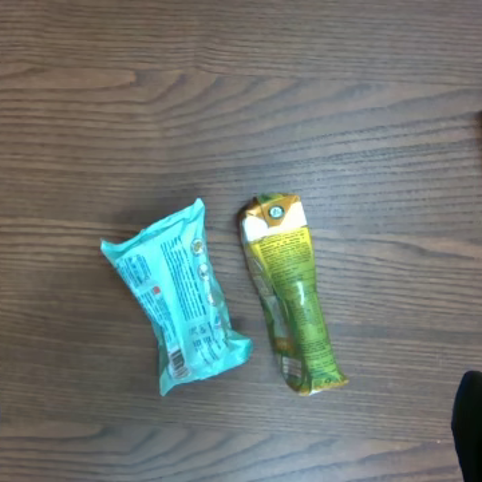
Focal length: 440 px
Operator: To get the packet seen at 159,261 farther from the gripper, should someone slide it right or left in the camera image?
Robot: left
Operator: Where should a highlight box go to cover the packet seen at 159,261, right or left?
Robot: left
